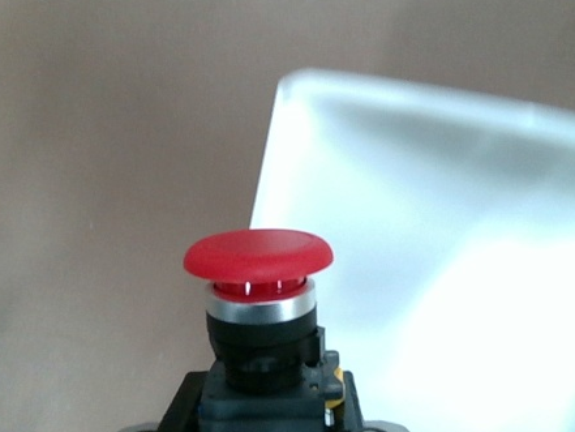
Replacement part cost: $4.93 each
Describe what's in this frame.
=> A red mushroom-style push button on a black and silver body is at the bottom, with a blurry white tray-like object behind it on a plain brownish surface.
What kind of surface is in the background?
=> A plain brownish surface
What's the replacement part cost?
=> $4.93 each
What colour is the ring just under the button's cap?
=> Silver
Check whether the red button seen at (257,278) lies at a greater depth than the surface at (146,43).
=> no
